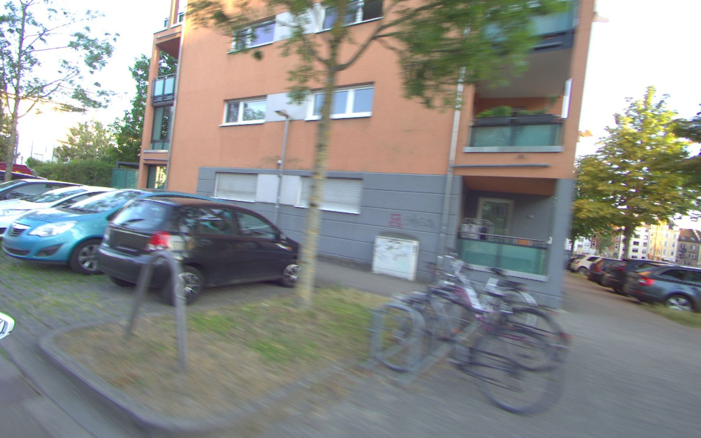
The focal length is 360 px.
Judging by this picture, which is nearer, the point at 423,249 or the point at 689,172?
the point at 423,249

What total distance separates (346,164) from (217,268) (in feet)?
20.8

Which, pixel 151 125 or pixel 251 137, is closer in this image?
pixel 251 137

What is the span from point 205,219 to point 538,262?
7284 mm

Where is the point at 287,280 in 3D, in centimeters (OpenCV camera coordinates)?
(-129, 100, 716)

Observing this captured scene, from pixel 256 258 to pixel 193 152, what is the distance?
11013 millimetres

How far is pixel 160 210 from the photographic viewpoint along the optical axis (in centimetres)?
505

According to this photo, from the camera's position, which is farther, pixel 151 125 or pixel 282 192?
pixel 151 125

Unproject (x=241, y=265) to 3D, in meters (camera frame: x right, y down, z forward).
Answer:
(-1.85, 0.59, 6.01)

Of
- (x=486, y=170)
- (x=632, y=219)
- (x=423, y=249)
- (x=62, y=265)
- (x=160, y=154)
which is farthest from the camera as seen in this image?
(x=632, y=219)

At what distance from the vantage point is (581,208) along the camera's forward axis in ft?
65.3

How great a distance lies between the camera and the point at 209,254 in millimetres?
5330

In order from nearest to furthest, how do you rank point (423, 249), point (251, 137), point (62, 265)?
point (62, 265), point (423, 249), point (251, 137)

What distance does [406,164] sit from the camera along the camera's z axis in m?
9.95

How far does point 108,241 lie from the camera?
17.8ft

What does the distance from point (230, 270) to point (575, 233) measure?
36.3 meters

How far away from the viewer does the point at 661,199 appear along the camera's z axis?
18.1m

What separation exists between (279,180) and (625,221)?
20.0m

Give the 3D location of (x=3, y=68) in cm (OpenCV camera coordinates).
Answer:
(-1035, -458, 1070)

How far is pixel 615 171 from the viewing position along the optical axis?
20.9 meters

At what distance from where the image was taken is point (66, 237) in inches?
233

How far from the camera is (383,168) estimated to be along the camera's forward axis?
10361 millimetres

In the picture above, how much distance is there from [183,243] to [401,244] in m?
5.74
